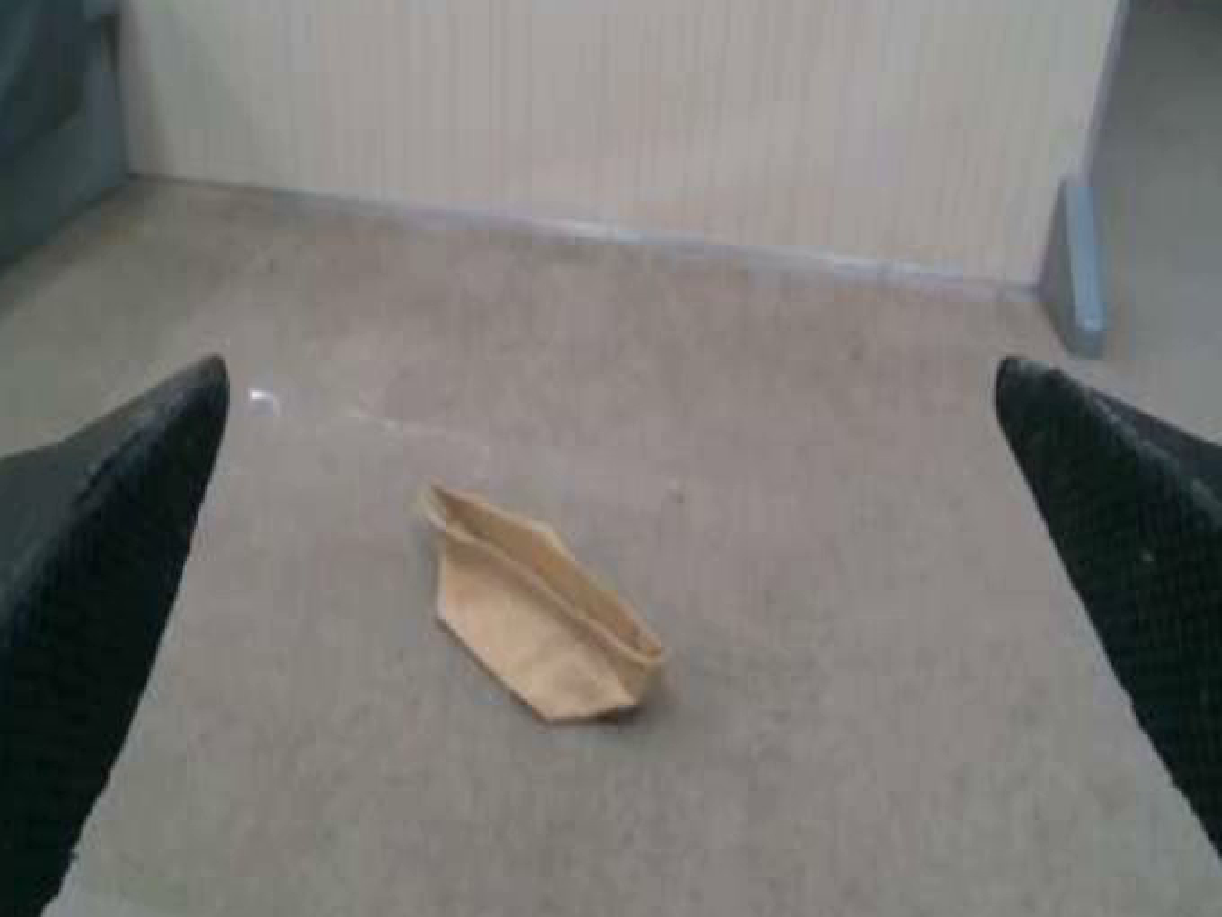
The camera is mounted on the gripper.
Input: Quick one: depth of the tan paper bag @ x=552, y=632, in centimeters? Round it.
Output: 57 centimeters
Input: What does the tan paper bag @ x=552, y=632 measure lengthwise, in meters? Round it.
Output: 0.21 meters
